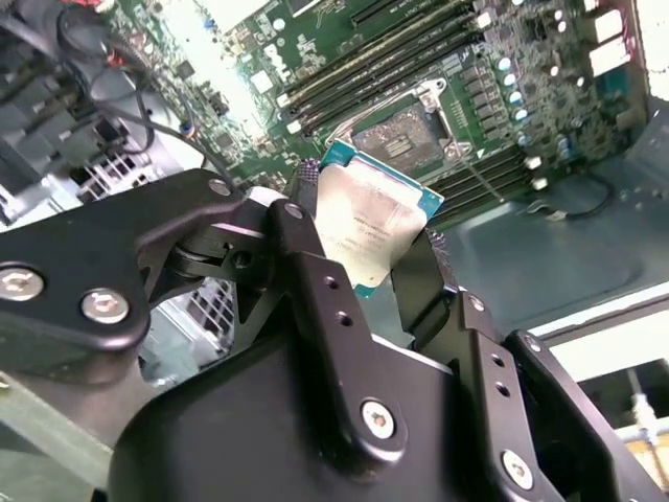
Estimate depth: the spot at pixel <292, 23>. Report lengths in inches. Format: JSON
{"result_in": 11}
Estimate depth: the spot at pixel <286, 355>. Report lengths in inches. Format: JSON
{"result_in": 3}
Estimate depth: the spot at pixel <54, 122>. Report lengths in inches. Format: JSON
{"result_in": 10}
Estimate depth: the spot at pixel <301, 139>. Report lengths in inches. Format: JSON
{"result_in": 13}
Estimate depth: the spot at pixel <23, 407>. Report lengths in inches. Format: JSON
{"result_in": 2}
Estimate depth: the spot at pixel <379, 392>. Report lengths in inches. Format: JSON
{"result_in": 3}
